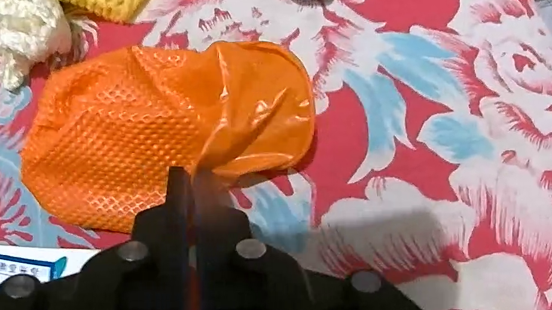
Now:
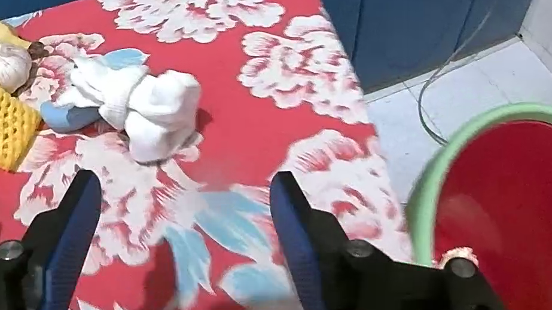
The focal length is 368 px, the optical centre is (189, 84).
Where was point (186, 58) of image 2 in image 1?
out of view
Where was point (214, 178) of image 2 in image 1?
[391, 19]
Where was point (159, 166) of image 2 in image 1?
[324, 6]
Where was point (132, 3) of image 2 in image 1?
out of view
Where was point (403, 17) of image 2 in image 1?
out of view
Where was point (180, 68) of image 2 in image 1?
out of view
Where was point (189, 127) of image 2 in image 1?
out of view
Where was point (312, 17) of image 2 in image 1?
out of view
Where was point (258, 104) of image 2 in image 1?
out of view
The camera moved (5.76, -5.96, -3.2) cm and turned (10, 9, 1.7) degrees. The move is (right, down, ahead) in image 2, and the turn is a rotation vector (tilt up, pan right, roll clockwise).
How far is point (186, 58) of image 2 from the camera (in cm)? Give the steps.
Same point in image 1: out of view, so can't triangulate
Depth ≈ 28.4 cm
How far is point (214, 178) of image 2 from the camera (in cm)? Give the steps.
Same point in image 1: (391, 19)
Lens distortion: too large to triangulate
Depth ≈ 20.8 cm
